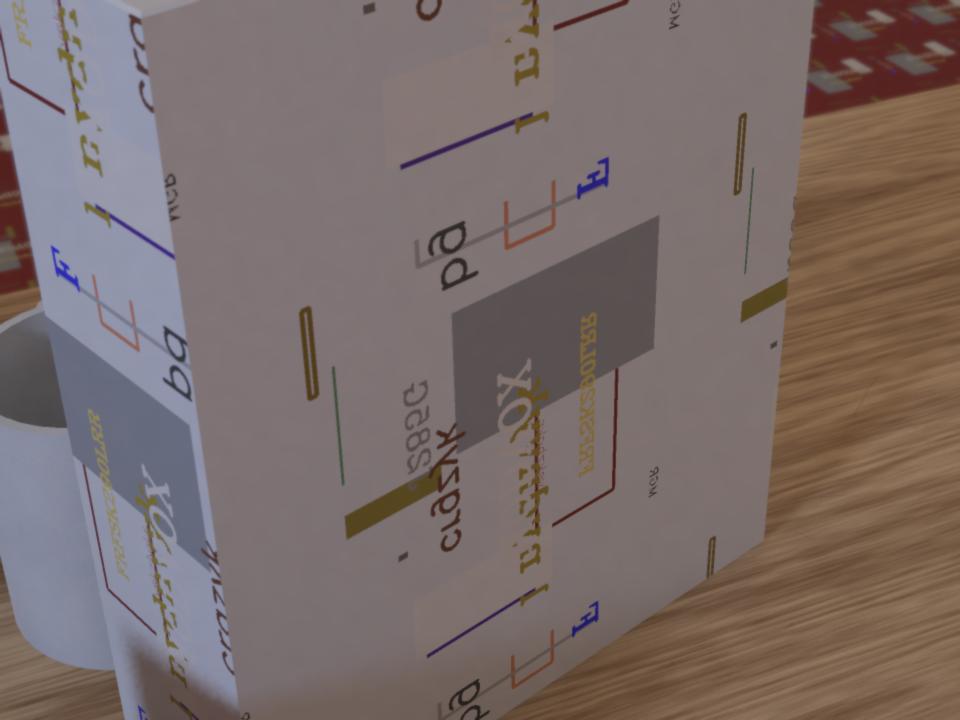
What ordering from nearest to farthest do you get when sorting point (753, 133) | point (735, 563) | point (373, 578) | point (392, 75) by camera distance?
point (392, 75)
point (373, 578)
point (753, 133)
point (735, 563)

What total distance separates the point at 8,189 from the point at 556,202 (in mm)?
2145

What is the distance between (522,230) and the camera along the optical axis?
344 millimetres

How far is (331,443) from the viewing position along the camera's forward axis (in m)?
0.330

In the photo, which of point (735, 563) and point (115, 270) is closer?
point (115, 270)

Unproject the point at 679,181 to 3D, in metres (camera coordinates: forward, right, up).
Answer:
(0.374, 0.046, 0.041)

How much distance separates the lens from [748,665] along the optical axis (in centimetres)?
42.9

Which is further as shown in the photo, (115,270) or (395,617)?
(395,617)

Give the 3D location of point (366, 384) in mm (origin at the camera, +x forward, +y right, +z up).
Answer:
(330, -23, -5)

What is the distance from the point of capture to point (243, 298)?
0.980ft

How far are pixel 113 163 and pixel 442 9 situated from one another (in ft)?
0.222

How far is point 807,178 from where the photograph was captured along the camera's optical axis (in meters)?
0.667

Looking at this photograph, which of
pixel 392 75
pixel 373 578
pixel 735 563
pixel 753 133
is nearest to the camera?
pixel 392 75

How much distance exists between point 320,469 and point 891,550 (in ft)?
0.675

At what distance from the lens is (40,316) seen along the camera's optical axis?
440 mm

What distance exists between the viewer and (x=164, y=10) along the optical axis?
0.263m

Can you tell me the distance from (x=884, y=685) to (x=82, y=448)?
21.4 centimetres

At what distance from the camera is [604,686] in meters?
0.423

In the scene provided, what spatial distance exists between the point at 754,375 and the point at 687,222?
65 millimetres

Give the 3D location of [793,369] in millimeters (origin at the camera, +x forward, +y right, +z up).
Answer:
(547, 106, -3)

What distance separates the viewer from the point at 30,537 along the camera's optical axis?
413 mm

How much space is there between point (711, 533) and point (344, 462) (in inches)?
5.85
